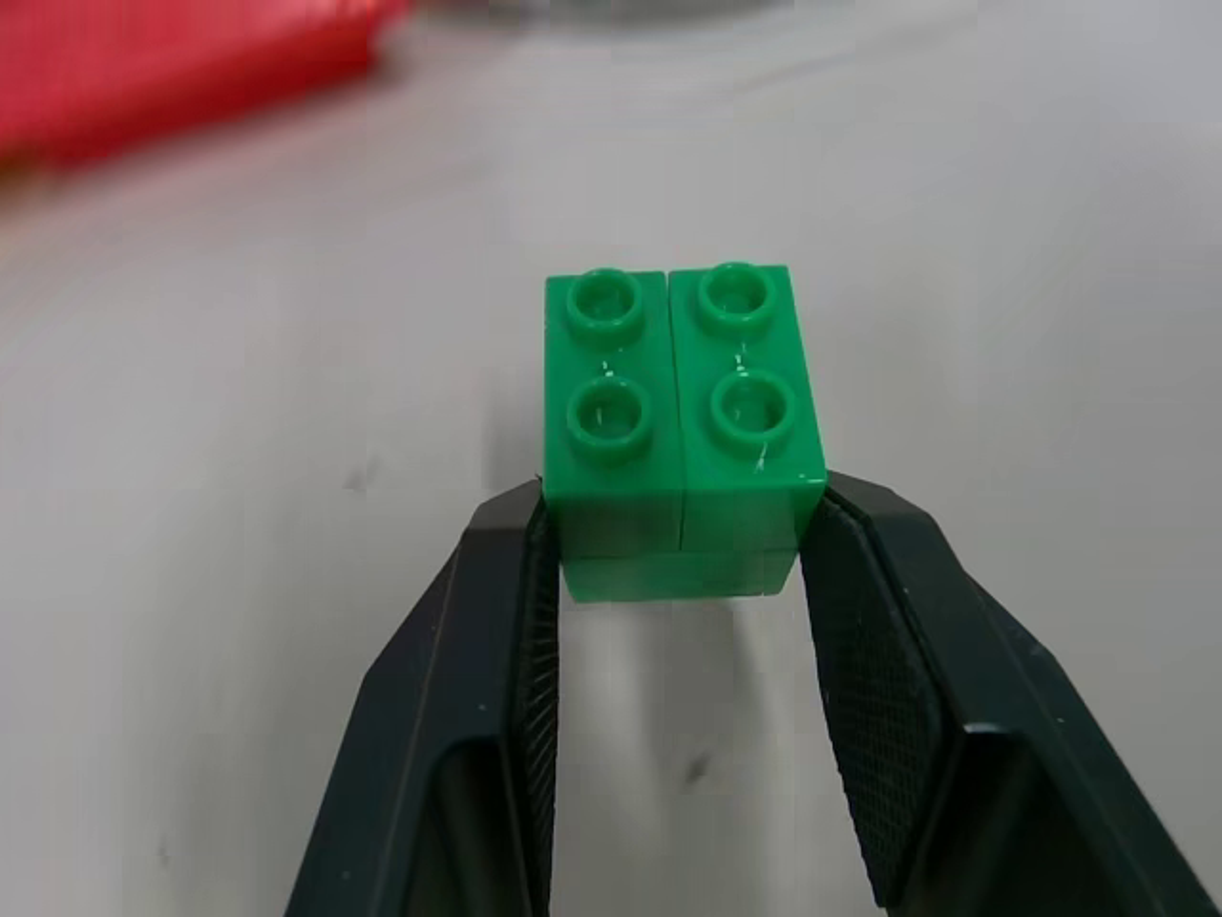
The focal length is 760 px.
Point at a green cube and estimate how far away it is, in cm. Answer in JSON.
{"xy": [613, 444], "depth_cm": 8.6}
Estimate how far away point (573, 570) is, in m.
0.10
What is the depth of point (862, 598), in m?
0.07
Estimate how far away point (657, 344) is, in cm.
9.6
